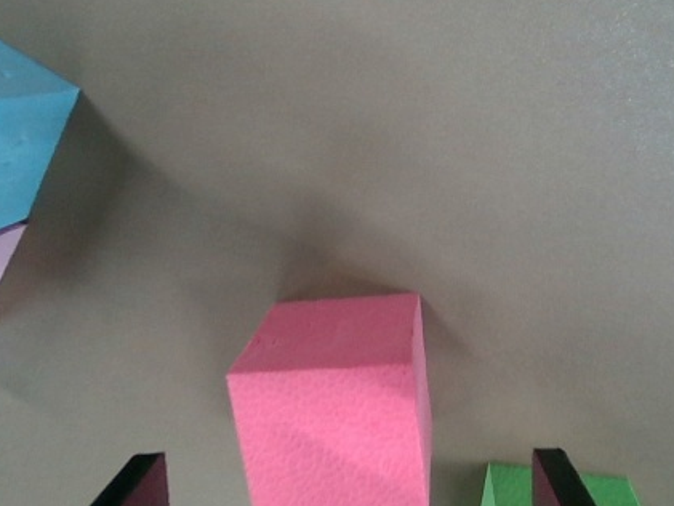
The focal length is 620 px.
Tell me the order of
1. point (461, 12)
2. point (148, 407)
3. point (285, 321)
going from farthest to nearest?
point (148, 407) > point (285, 321) > point (461, 12)

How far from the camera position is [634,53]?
0.20 metres

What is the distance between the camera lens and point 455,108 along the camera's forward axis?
214mm

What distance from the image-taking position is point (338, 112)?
0.22 meters

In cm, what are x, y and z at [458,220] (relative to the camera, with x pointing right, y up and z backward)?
(4.5, 1.2, -22.6)

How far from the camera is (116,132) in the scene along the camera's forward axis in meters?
0.23

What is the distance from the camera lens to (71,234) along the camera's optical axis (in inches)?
9.89

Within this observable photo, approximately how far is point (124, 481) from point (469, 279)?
0.14 meters

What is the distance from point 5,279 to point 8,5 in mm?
106

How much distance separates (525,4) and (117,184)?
162mm

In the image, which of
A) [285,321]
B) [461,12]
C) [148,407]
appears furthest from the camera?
[148,407]

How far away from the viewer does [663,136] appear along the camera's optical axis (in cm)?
20.6

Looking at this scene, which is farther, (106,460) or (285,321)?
(106,460)

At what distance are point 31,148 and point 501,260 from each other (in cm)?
17.4

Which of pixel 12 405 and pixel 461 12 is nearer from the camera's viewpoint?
pixel 461 12

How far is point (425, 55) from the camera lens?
8.25 inches

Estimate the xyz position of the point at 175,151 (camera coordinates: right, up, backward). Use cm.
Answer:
(-5.9, 3.8, -23.4)

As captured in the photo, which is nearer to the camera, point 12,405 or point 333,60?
point 333,60

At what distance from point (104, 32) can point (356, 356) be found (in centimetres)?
14.4

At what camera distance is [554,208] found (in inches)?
8.66

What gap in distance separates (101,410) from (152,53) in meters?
0.15

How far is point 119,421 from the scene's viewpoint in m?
0.28

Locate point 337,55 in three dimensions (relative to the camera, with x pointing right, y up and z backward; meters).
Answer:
(0.000, 0.069, -0.214)
